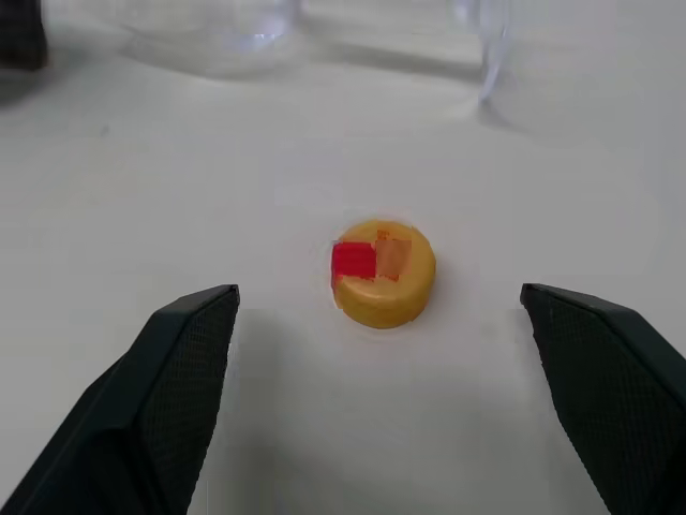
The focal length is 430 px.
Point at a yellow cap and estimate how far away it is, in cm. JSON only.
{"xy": [382, 294], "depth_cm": 10.1}
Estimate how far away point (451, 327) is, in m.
0.11
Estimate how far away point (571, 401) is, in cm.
8.1
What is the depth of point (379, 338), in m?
0.11
